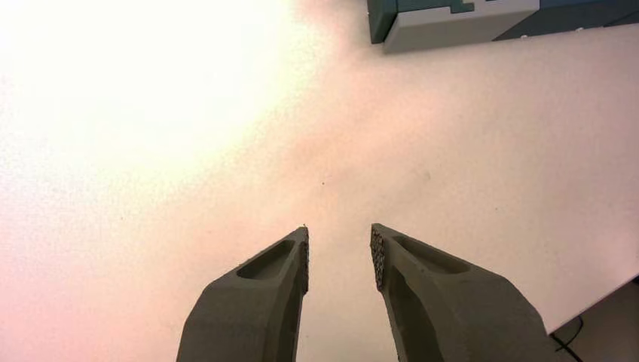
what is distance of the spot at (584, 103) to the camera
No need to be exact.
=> Approx. 12 in
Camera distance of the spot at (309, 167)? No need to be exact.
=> Approx. 13 in
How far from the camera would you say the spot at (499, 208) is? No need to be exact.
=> Approx. 13 in
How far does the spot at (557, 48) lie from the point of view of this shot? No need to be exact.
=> Approx. 12 in
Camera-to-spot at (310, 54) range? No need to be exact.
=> Approx. 13 in
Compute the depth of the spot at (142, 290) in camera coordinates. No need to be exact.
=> Approx. 14 in
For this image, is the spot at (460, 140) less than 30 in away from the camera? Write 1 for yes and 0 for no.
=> 1
